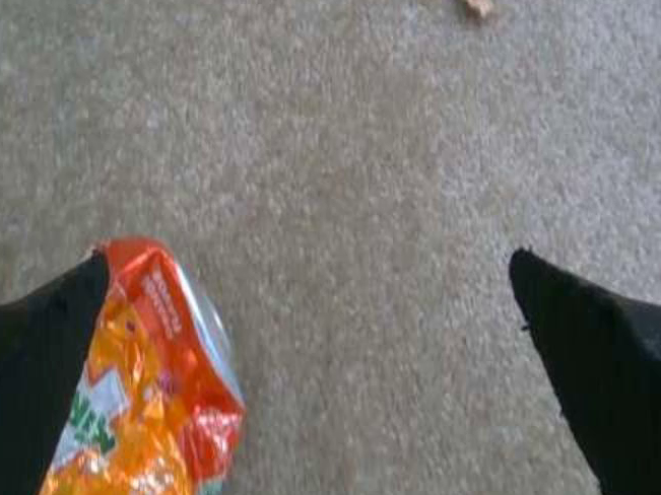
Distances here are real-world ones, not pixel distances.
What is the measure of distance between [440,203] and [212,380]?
0.148 m

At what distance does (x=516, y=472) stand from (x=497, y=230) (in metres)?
0.089

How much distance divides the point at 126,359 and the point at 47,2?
0.178 metres

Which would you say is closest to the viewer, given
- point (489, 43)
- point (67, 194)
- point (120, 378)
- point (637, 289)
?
point (120, 378)

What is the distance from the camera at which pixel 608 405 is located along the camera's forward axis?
0.321 feet

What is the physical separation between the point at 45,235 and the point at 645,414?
0.703 ft

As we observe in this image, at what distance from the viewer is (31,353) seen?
0.075 meters

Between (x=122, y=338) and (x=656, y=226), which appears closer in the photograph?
(x=122, y=338)

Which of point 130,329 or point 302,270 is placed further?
point 302,270

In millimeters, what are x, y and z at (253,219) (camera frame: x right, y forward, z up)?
(-37, 232, 10)

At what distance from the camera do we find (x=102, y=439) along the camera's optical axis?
0.139 m

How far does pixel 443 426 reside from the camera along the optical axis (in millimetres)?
217

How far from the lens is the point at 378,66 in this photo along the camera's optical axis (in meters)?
0.275

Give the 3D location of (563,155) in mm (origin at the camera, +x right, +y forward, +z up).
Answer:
(122, 276, 36)

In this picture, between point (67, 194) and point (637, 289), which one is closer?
point (67, 194)

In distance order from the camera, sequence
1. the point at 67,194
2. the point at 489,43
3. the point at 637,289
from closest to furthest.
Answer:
the point at 67,194 → the point at 637,289 → the point at 489,43

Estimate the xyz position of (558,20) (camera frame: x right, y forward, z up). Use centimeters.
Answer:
(13.5, 31.5, 10.2)

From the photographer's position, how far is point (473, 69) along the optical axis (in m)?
0.287

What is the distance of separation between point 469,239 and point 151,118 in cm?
16.4

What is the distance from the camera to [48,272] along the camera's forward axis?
200 millimetres

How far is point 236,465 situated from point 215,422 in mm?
42

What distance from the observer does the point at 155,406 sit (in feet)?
0.484

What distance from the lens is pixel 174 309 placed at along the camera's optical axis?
0.500 feet
